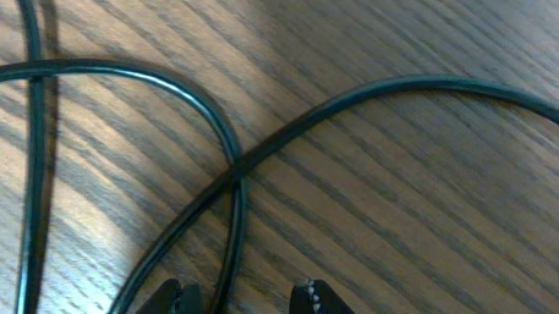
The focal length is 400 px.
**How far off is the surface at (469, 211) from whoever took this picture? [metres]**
0.131 m

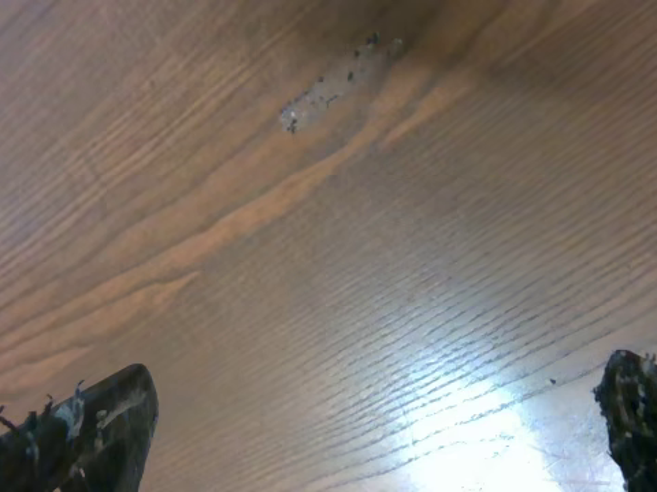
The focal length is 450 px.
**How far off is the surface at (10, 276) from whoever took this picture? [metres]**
0.339 m

